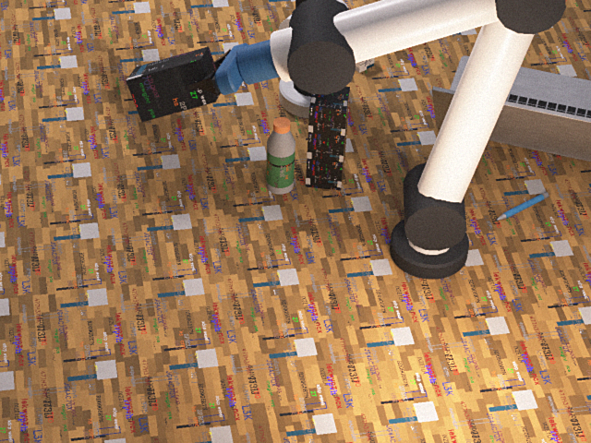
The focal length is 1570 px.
Looking at the surface at [336, 9] and the bottle at [280, 158], the camera sits closer to the surface at [336, 9].
From the viewpoint of this photo, the surface at [136, 291] is 8.7 feet away.
Relative to the camera, the box at [327, 139] sits at a depth of 9.1 feet.
As the crow flies, the laptop at [535, 120] to the box at [327, 139] is 1.2 feet.
The laptop at [535, 120] appears at a camera distance of 9.1 feet.
As far as I can tell, the surface at [93, 77] is 10.0 feet from the camera.
